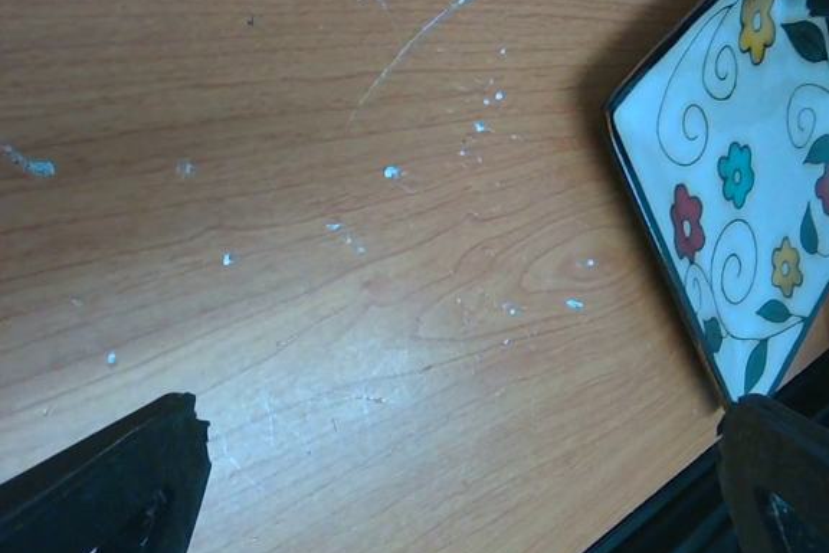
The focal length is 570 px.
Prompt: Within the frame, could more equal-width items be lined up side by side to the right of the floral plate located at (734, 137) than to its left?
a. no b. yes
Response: a

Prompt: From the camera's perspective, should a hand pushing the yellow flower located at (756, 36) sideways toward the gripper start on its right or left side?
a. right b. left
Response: a

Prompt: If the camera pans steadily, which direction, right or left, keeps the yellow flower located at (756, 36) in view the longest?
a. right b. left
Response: a

